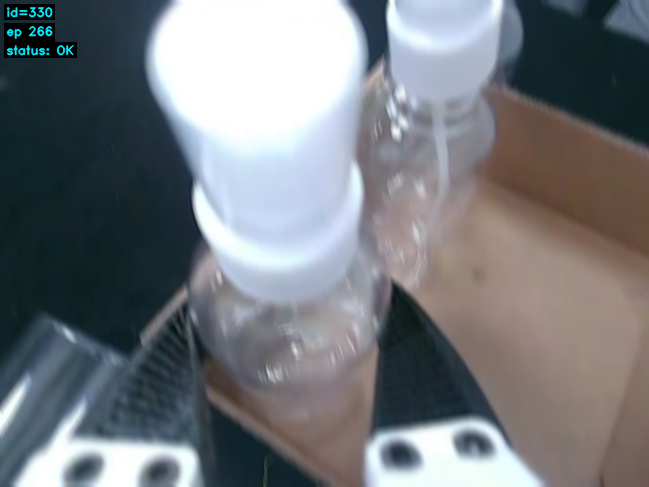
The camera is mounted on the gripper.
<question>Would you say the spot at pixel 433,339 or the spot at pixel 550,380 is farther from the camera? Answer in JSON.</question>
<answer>{"value": "spot at pixel 550,380"}</answer>
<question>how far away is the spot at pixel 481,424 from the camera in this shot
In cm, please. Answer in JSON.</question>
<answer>{"value_cm": 8.3}</answer>
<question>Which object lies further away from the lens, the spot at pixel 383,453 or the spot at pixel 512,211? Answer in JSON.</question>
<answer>{"value": "spot at pixel 512,211"}</answer>
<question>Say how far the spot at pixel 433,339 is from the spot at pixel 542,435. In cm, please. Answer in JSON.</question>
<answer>{"value_cm": 9.7}</answer>
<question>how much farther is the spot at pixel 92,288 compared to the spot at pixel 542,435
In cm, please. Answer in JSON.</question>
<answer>{"value_cm": 3.0}</answer>
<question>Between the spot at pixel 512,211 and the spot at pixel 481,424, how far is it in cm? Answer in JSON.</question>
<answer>{"value_cm": 14.7}</answer>
